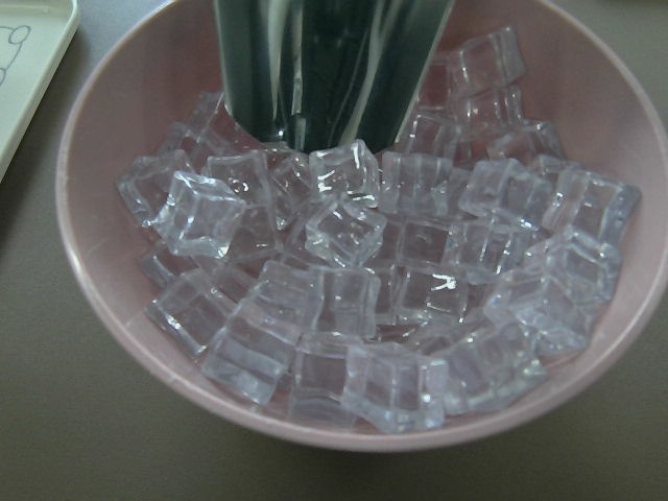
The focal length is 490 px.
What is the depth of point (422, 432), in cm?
11.9
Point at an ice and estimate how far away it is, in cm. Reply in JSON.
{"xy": [142, 187], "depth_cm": 18.6}
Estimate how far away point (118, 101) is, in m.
0.18
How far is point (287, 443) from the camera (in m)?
0.21
